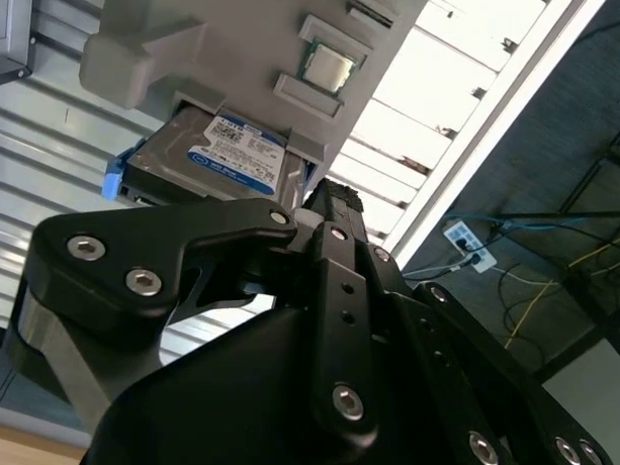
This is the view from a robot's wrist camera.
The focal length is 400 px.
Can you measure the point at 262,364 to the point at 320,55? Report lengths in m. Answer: 0.28 m
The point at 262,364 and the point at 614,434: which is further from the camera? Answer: the point at 614,434
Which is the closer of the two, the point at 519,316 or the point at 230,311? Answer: the point at 230,311
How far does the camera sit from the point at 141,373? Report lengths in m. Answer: 0.07 m
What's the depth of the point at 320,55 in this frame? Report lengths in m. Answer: 0.31 m
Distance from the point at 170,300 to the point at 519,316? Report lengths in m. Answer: 1.75 m
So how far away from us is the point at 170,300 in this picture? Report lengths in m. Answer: 0.07 m
